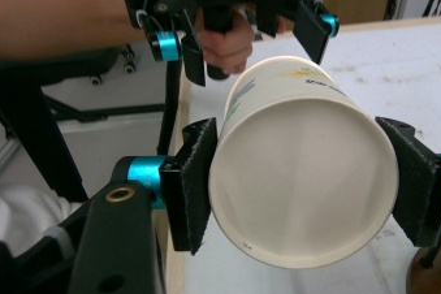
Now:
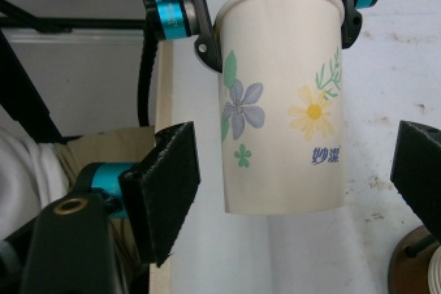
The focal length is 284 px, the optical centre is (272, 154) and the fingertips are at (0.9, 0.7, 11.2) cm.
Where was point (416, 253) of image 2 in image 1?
[431, 262]
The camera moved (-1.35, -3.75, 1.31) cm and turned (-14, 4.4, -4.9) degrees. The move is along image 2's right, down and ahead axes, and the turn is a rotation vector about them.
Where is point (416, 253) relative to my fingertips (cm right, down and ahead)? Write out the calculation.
In image 1: (431, 262)
Lens distortion: small
Corrected for the turn = (431, 262) rotated by (14, -4.4, 4.9) degrees = (389, 196)
Disparity in y = 196 − 253 = -57 px
Pixels from centre = 196 − 154 = 42 px
Depth = (focal length × move down − pixels from centre × move ahead) ÷ disparity = (284 × (-3.75) − 42 × 1.31) ÷ (-57) = (-1065 − 55.02) ÷ (-57) = -1120.02 ÷ (-57) = 19.6 cm
Right of the camera = (x − centre x) × depth ÷ focal length = (416 − 272) × 19.6 ÷ 284 = 9.9 cm
Down from the camera = (y − centre y) × depth ÷ focal length = (253 − 154) × 19.6 ÷ 284 = 6.8 cm
Offset = (right, down, depth) − fingertips = (9.9, 6.8, 19.6) − (0.9, 0.7, 11.2) = (9.0, 6.1, 8.4) cm
Between the fingers? no
